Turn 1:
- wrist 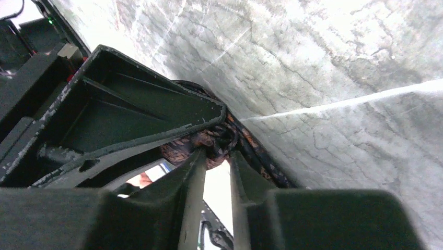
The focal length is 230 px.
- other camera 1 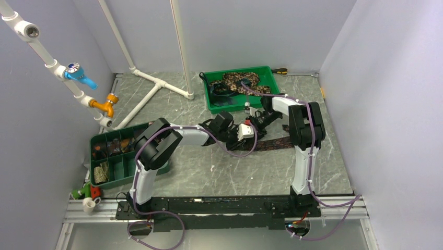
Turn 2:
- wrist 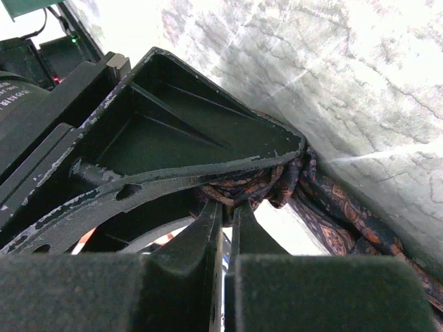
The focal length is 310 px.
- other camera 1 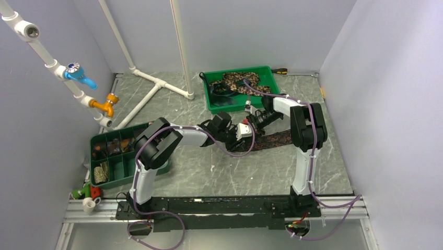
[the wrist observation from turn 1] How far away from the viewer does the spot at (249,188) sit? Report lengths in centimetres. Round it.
8 cm.
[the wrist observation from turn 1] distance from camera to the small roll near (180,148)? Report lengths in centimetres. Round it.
15 cm.
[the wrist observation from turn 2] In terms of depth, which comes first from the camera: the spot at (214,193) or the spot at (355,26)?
The spot at (355,26).
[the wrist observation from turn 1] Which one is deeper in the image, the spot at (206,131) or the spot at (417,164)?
The spot at (206,131).
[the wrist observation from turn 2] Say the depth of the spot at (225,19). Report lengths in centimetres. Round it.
15 cm.
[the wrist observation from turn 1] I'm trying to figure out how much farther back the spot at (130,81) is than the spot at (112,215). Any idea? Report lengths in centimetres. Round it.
10 cm.
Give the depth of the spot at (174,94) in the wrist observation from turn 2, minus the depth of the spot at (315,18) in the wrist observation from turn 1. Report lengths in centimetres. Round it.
7 cm.
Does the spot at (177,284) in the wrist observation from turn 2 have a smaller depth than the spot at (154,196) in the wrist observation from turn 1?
Yes.
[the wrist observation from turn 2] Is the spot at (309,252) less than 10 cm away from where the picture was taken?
No.
